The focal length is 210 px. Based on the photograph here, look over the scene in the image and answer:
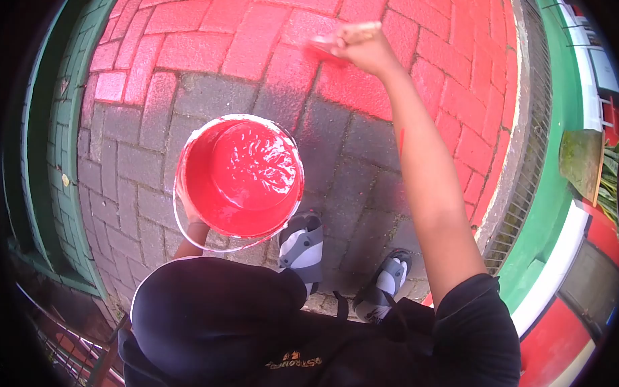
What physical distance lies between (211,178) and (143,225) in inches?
15.04

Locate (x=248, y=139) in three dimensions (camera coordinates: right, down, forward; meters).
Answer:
(-0.109, -0.096, 0.350)

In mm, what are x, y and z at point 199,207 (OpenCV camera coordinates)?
(-169, 22, 287)

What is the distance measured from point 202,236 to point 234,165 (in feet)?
0.640

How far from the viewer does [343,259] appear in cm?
55.8

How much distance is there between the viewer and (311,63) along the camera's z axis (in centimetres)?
38.3

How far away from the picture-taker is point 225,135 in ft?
1.126

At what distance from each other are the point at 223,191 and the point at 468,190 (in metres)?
0.687

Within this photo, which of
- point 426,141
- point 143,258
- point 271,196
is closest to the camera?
point 426,141

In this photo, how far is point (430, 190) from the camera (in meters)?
0.251

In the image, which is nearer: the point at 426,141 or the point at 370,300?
the point at 426,141

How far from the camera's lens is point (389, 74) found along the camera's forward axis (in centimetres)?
25.3

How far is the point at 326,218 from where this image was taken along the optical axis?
20.04 inches

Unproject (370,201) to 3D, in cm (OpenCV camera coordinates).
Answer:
(15.3, 2.0, 50.1)

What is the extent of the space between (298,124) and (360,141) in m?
0.144

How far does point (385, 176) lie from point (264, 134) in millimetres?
304

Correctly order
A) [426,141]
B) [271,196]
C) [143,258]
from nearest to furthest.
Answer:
1. [426,141]
2. [271,196]
3. [143,258]

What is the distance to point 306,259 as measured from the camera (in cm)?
47.9

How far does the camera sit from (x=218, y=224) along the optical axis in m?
0.300

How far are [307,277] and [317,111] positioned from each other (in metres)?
0.390

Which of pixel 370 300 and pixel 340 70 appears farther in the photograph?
pixel 370 300

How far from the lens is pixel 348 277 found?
579 millimetres
